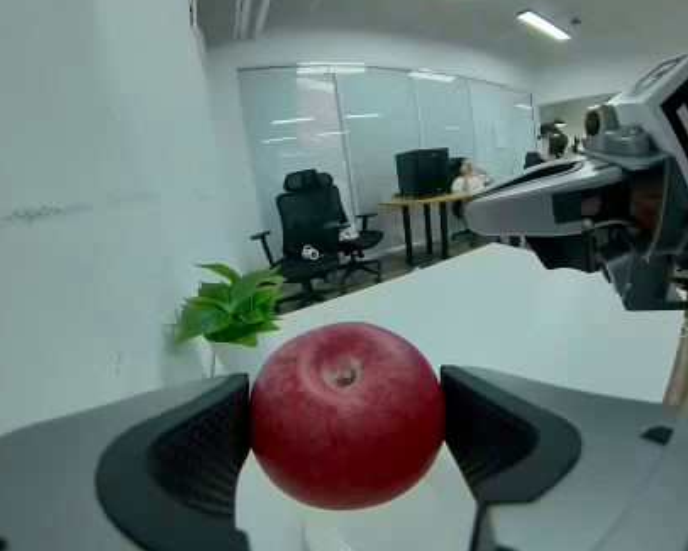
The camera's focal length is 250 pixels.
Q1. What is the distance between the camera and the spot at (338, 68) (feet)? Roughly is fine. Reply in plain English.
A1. Close to 8 ft.

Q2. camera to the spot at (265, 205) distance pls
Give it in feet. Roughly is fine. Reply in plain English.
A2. Its depth is about 9 ft.

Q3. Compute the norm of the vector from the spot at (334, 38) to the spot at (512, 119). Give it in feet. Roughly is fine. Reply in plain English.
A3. The distance is about 12 ft.

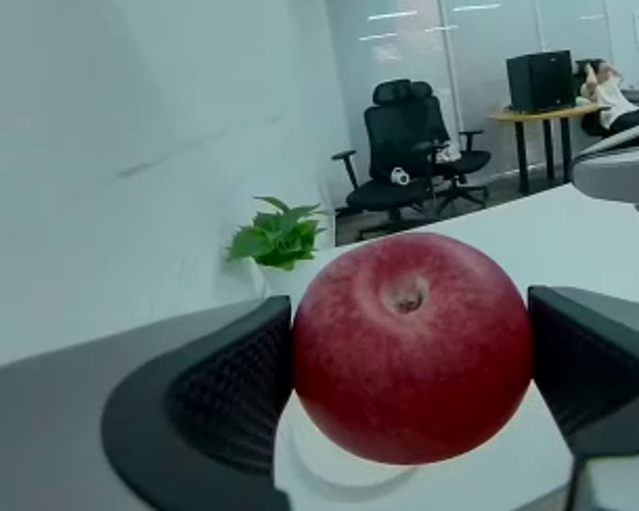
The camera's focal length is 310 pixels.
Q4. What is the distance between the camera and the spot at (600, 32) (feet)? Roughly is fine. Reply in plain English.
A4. Close to 7 ft.

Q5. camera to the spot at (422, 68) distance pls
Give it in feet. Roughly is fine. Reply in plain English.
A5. Its depth is about 8 ft.

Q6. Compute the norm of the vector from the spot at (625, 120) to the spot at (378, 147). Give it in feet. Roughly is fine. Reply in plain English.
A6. The distance is about 8 ft.

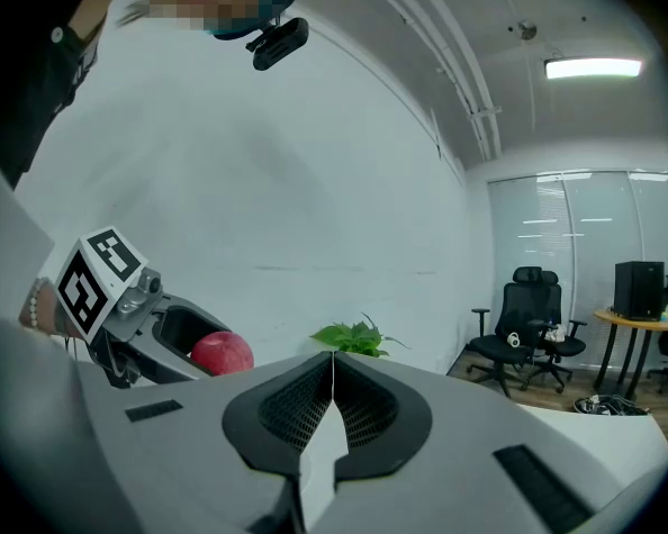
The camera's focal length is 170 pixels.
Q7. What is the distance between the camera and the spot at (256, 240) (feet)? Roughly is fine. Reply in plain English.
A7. Close to 1 ft.

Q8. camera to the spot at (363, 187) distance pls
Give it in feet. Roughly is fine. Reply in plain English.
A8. Its depth is about 2 ft.

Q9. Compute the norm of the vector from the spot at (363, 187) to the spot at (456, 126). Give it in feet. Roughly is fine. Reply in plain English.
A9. The distance is about 9 ft.

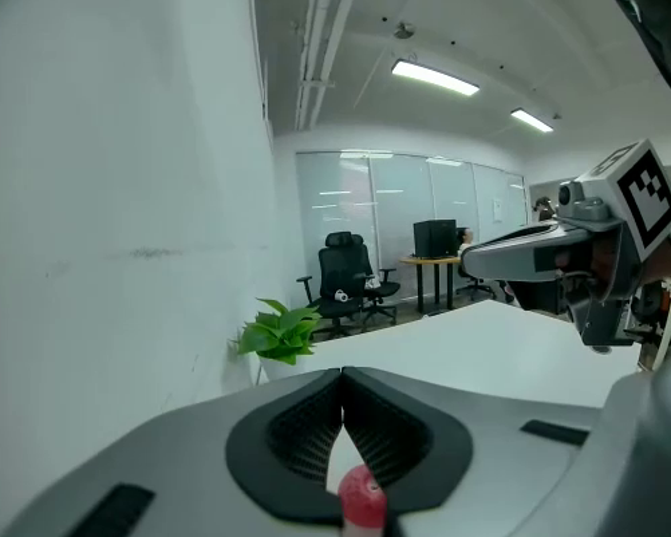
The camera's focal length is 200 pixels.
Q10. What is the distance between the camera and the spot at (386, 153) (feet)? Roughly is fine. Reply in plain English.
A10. Close to 10 ft.

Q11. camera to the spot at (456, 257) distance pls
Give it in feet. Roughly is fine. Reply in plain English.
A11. Its depth is about 8 ft.

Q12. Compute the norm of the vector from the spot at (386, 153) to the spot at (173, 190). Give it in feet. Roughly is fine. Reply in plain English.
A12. The distance is about 11 ft.

